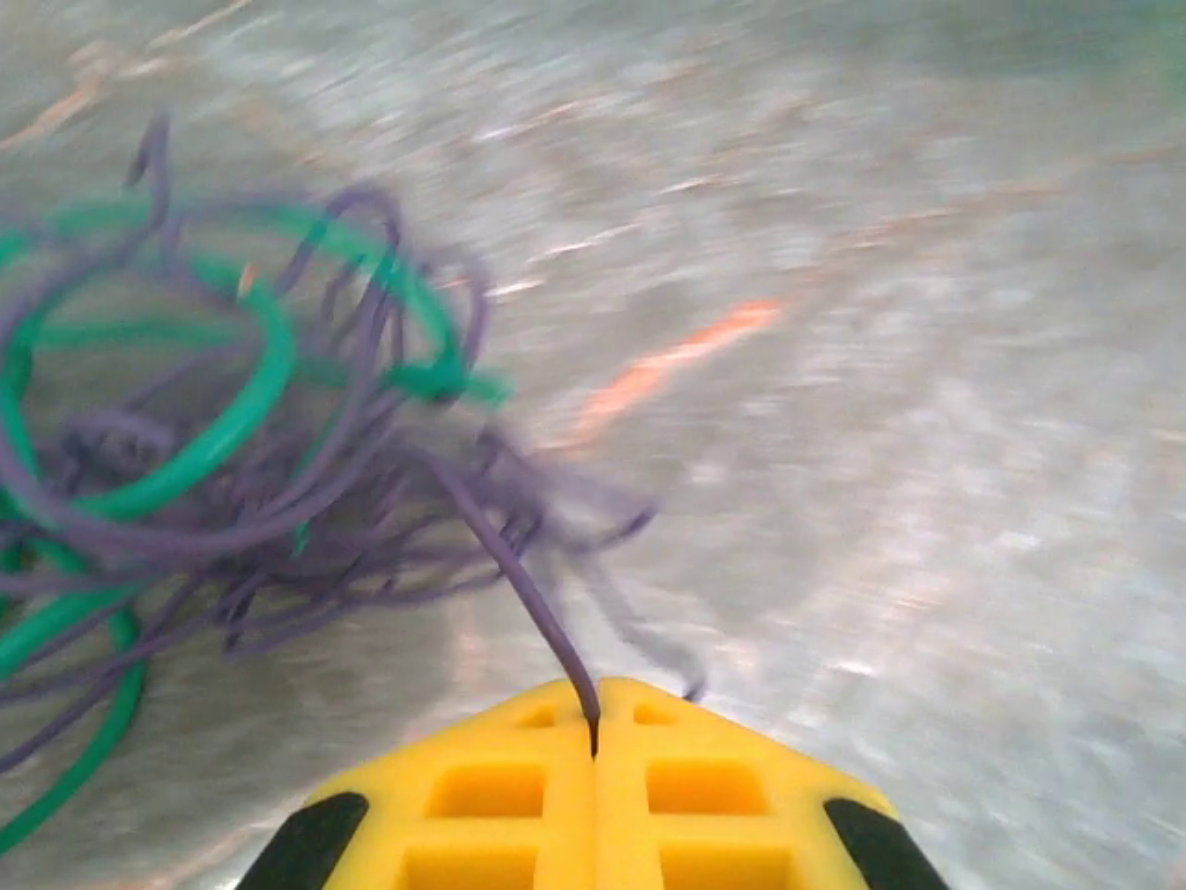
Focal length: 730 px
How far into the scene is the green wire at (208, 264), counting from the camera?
roughly 4.8 inches
